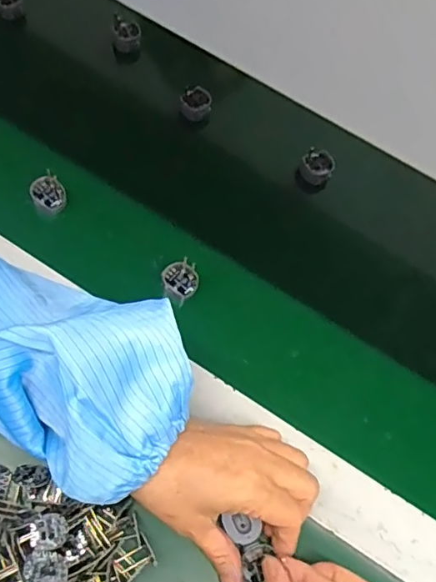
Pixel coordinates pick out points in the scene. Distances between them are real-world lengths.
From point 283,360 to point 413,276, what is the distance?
1.344ft

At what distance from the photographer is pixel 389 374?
0.416m

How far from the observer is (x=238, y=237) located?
0.833 m

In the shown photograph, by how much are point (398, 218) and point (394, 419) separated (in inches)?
16.28

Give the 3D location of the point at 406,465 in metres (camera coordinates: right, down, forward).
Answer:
(0.140, 0.135, 0.403)

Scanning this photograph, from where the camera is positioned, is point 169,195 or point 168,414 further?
point 169,195

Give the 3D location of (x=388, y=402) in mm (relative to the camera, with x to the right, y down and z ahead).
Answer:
(127, 88, 412)

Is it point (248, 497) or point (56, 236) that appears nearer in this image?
point (248, 497)

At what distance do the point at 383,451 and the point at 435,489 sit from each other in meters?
0.044

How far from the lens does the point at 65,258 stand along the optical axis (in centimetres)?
50.1

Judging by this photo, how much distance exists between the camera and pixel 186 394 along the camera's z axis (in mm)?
315

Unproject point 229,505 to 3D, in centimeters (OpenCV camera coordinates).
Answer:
(0.7, 12.8, 30.3)

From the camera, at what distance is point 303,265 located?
83.4 cm

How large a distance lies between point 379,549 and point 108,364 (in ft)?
0.749

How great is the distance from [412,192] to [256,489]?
55.1cm

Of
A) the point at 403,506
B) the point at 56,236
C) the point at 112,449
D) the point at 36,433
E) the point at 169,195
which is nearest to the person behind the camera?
the point at 112,449

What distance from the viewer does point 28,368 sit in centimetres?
30.6

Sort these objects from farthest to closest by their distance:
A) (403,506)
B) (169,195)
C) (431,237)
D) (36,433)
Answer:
1. (169,195)
2. (431,237)
3. (403,506)
4. (36,433)

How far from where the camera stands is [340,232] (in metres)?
0.799

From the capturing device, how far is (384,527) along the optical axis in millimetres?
367

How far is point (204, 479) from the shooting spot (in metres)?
0.302

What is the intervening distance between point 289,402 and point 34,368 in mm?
205

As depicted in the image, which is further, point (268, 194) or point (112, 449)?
point (268, 194)
